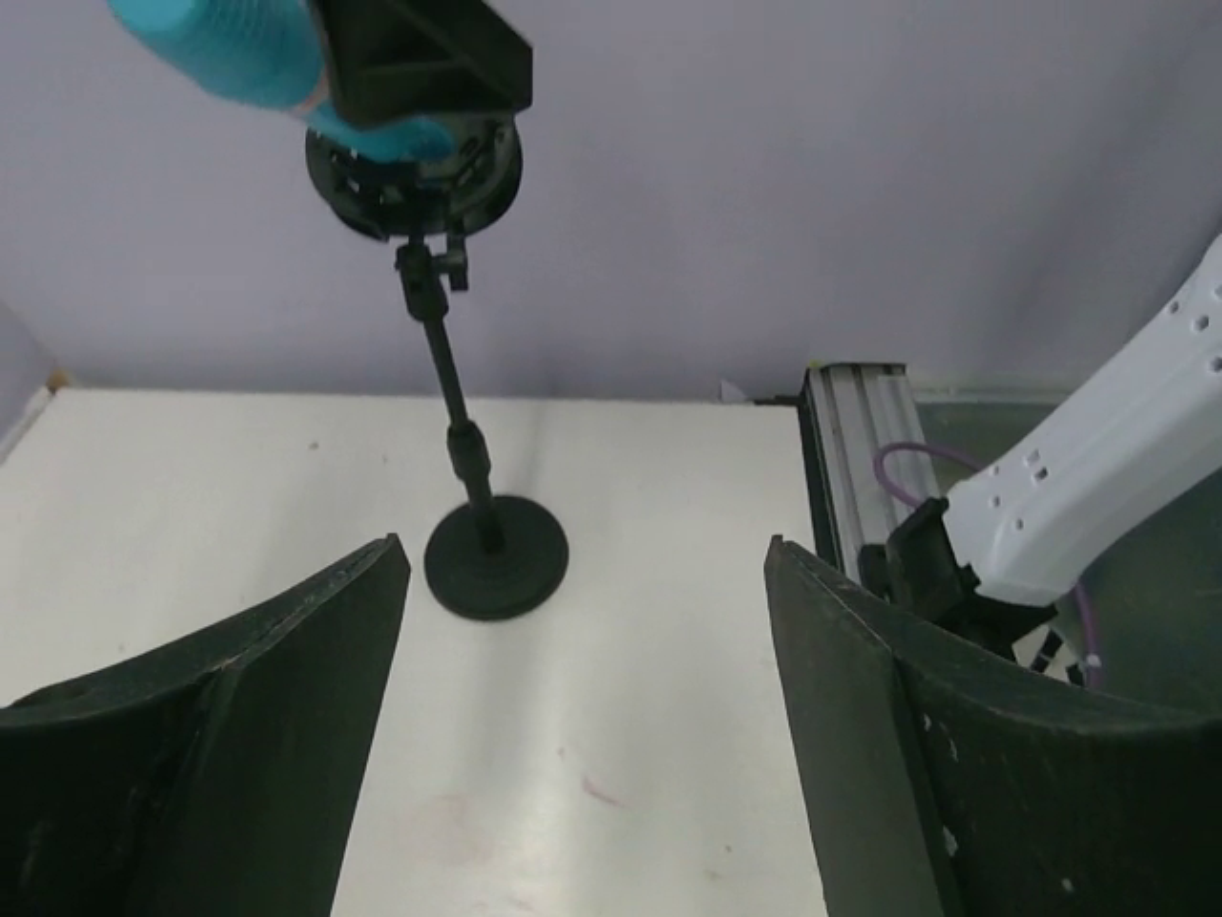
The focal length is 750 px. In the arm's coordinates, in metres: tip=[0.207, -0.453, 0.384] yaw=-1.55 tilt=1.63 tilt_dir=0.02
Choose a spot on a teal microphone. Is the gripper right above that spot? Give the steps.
Teal microphone: at (220, 48)
Where the gripper would land: below the image
Offset right in the image ≈ -0.113 m
Offset up in the image ≈ 0.158 m
Image right, in the arm's axes = (cos(yaw), sin(yaw)) = (cos(-1.55), sin(-1.55)) = (0.021, -1.000)
Image up, in the arm's axes = (-sin(yaw), cos(yaw)) = (1.000, 0.021)
Move = offset right × image right + offset up × image up = -0.113 × (0.021, -1.000) + 0.158 × (1.000, 0.021) = (0.156, 0.116) m
New position = tip + move = (0.207, -0.453) + (0.156, 0.116) = (0.363, -0.337) m
Length of the move = √(0.156² + 0.116²) = 0.194 m
Lined up (within 0.02 m)? 0.194 ≥ 0.02, so no
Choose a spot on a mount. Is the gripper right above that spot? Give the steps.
Mount: at (411, 172)
Where the gripper would land: below the image
Offset right in the image ≈ -0.093 m
Offset up in the image ≈ 0.256 m
Image right, in the arm's axes = (cos(yaw), sin(yaw)) = (cos(-1.55), sin(-1.55)) = (0.021, -1.000)
Image up, in the arm's axes = (-sin(yaw), cos(yaw)) = (1.000, 0.021)
Move = offset right × image right + offset up × image up = -0.093 × (0.021, -1.000) + 0.256 × (1.000, 0.021) = (0.254, 0.098) m
New position = tip + move = (0.207, -0.453) + (0.254, 0.098) = (0.461, -0.355) m
Length of the move = √(0.254² + 0.098²) = 0.272 m
Lined up (within 0.02 m)? 0.272 ≥ 0.02, so no
